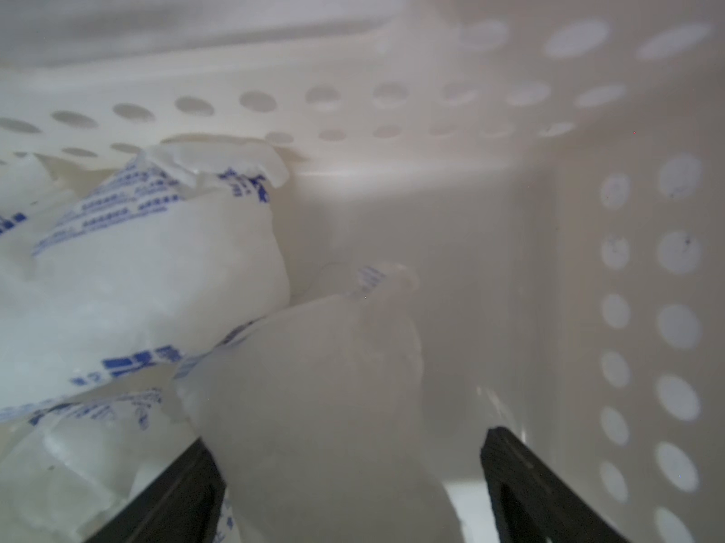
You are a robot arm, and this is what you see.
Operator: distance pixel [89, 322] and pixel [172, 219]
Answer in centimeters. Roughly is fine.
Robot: 3
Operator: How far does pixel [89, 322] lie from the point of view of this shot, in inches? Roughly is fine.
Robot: 3
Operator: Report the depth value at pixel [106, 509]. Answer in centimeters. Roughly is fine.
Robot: 8
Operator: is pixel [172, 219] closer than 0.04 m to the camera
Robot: Nope.
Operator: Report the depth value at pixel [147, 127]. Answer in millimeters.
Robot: 82
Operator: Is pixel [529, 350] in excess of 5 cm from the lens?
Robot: Yep.
